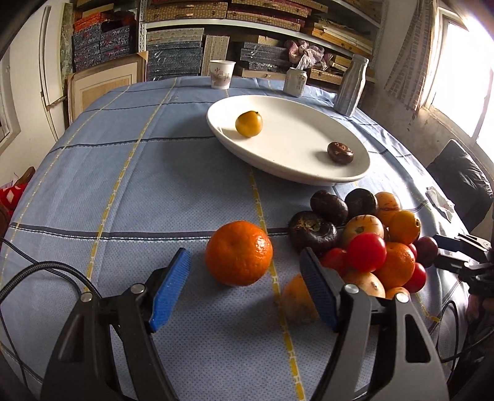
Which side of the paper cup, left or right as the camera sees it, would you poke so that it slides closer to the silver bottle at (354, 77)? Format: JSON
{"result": "left"}
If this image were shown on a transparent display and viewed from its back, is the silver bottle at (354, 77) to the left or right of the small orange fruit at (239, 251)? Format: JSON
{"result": "left"}
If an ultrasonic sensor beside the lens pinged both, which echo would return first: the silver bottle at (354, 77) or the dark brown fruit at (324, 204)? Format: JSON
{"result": "the dark brown fruit"}
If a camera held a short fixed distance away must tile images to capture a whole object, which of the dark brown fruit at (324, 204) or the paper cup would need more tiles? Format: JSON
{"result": "the paper cup"}
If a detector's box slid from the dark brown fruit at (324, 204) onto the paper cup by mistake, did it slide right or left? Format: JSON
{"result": "left"}
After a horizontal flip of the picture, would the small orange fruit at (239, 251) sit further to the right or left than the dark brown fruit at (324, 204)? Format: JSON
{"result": "right"}
